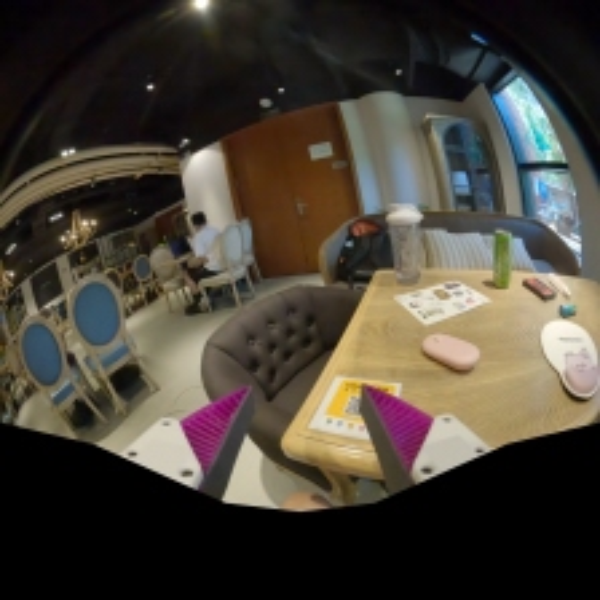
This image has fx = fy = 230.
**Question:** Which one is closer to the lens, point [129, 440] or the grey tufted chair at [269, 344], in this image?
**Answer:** The grey tufted chair at [269, 344].

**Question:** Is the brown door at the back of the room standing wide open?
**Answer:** No, the brown door is closed.

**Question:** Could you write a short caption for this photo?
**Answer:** A gripper with two magenta-lined fingers reaches toward a wooden table in a café-like room with upholstered chairs.

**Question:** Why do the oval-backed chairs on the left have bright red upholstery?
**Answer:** The oval-backed chairs on the left actually have blue upholstery, not red.

